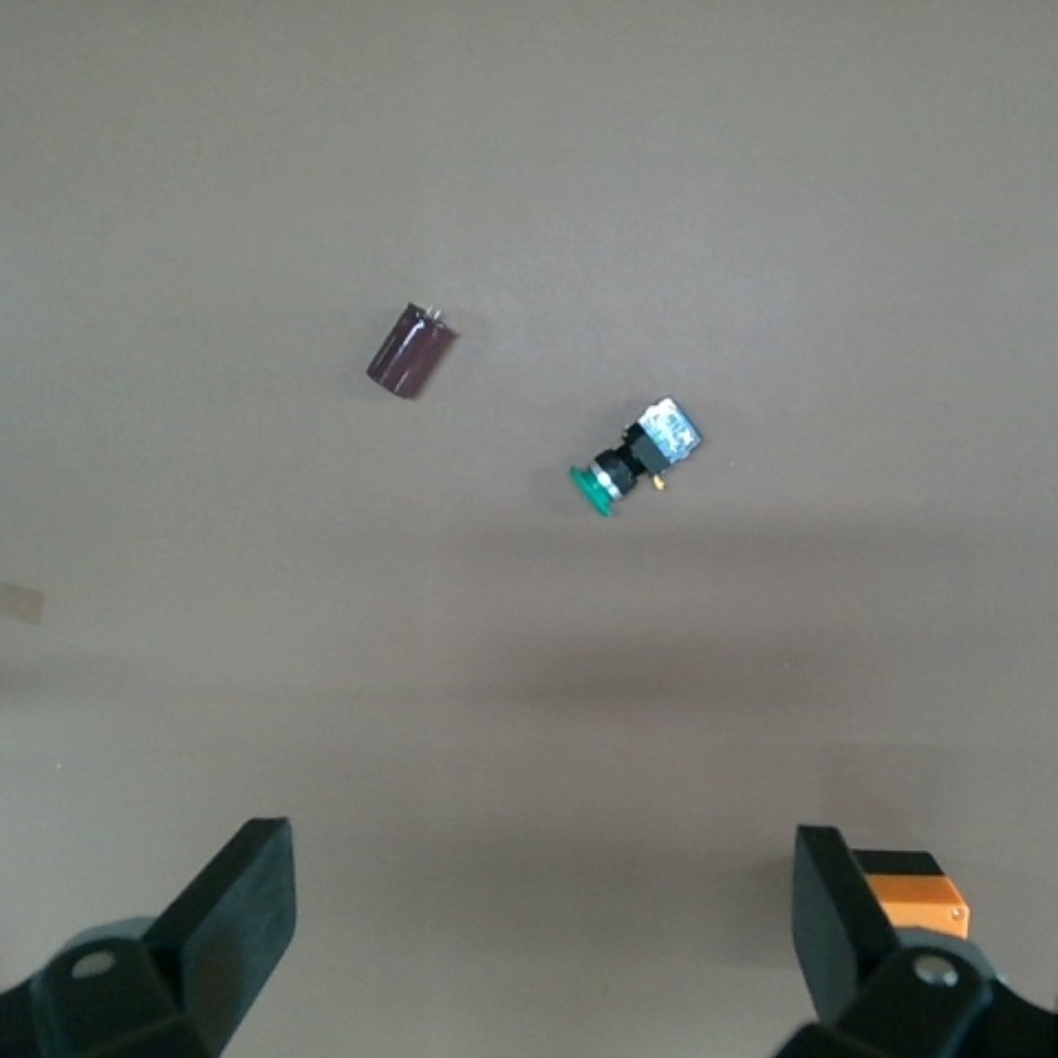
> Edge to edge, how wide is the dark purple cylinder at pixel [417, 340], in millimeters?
32 mm
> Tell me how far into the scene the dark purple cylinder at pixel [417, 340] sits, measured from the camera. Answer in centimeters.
51.0 cm
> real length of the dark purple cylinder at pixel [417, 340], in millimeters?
56 mm
